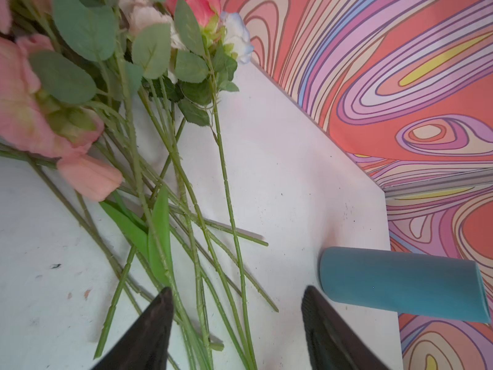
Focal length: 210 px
Sweeping a ruler's edge top-to-bottom across the picture, which object does it meet first, the teal cup @ (408,283) or the pink rose @ (204,13)? -> the pink rose
Ignoring the half of the frame that the teal cup @ (408,283) is missing from, which half remains to look at, right or left? -> right
A curtain drawn across the picture starting from the right side would cover which first, the teal cup @ (408,283) or the pink rose @ (204,13)? -> the teal cup
If the picture loses rows of pixels from its top, does the teal cup @ (408,283) outlast the pink rose @ (204,13)? -> yes
